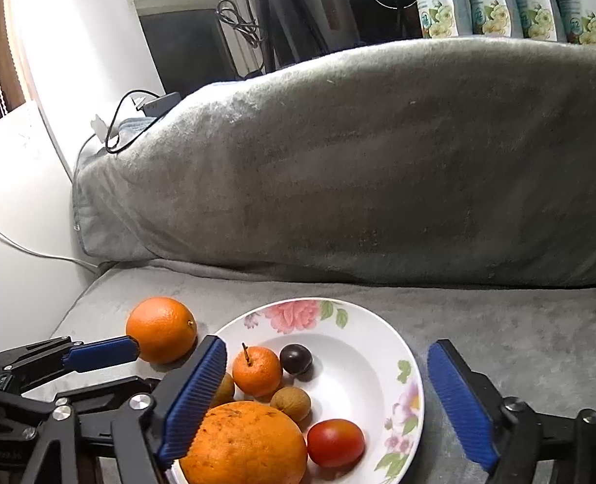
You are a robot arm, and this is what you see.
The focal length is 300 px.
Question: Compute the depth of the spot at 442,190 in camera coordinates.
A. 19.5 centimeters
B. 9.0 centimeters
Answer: A

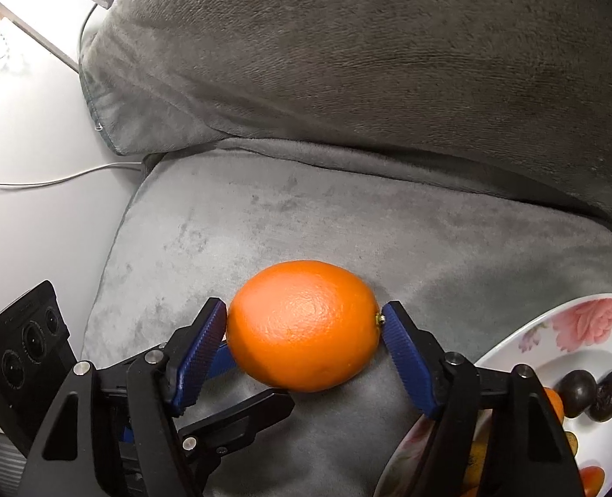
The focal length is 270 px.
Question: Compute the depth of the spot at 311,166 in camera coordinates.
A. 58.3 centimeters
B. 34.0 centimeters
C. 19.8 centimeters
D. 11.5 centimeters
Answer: C

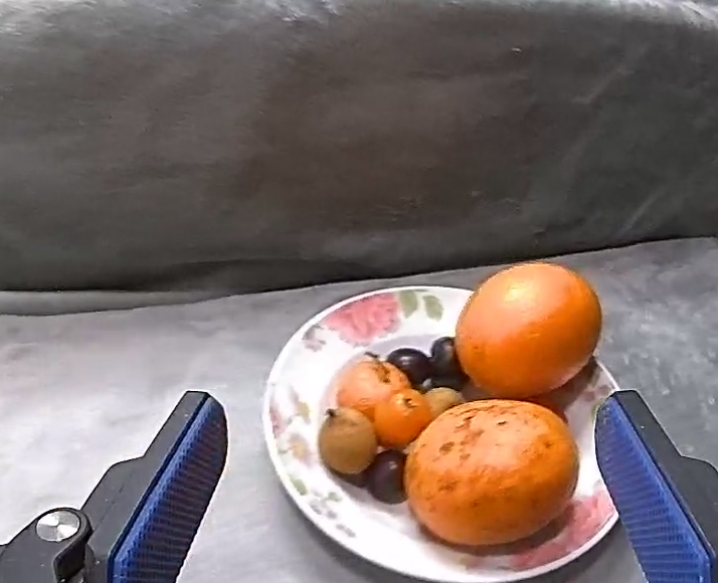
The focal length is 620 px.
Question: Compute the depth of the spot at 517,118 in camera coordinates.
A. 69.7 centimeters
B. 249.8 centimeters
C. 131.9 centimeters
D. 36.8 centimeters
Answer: D

